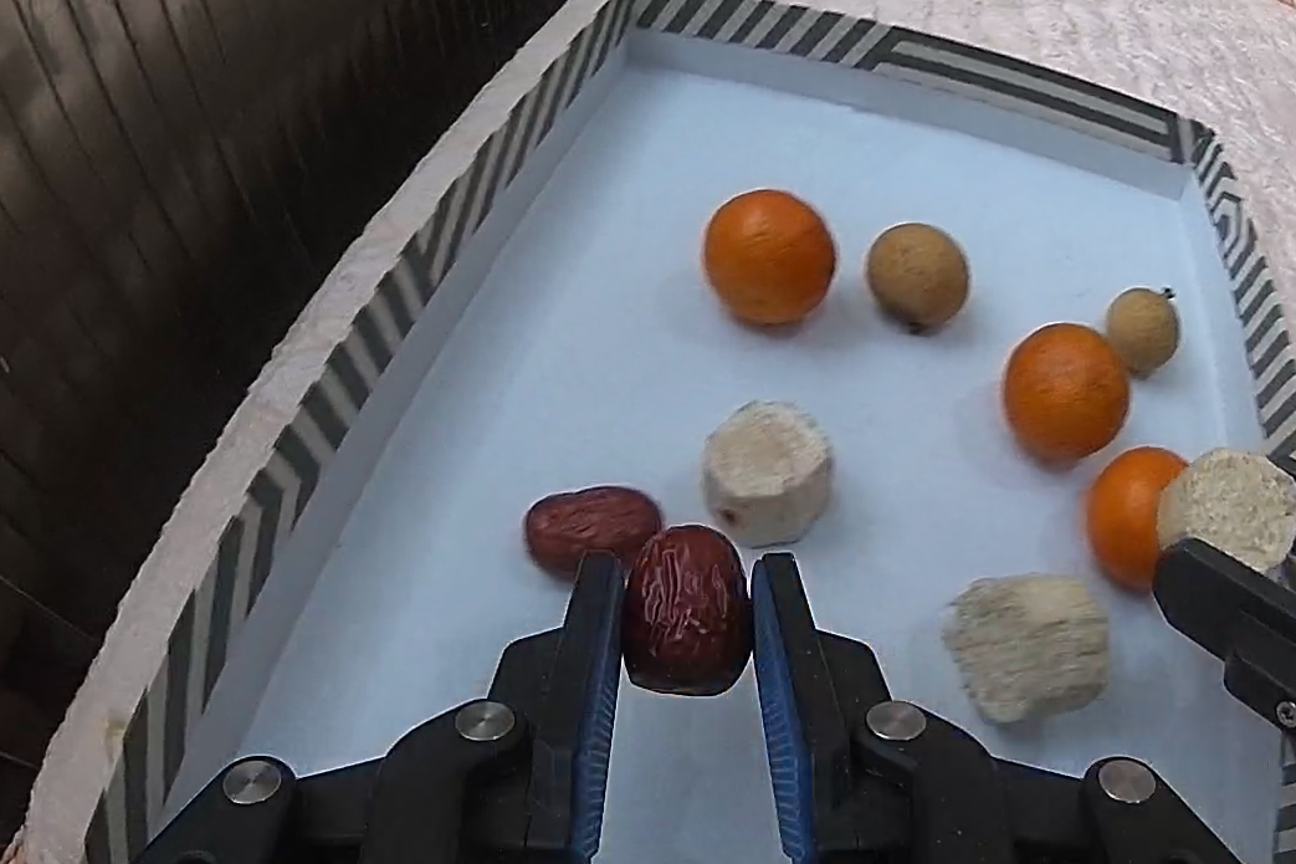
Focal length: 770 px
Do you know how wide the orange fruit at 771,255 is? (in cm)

roughly 3.3 centimeters

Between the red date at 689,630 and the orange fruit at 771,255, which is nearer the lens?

the red date

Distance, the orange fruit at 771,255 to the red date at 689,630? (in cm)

roughly 9.6 centimeters

